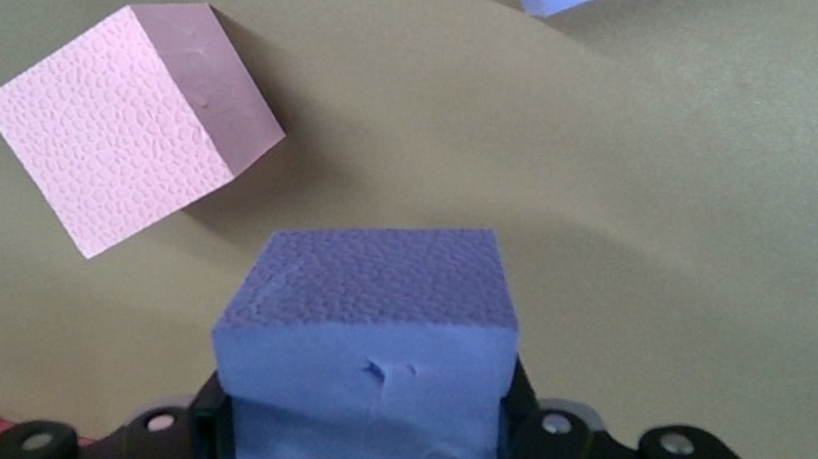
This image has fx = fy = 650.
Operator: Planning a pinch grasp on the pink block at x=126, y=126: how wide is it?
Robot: about 8.2 cm
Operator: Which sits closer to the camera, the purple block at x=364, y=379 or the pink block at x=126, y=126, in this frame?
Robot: the purple block
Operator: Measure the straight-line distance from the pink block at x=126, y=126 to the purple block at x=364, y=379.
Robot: about 12.0 cm
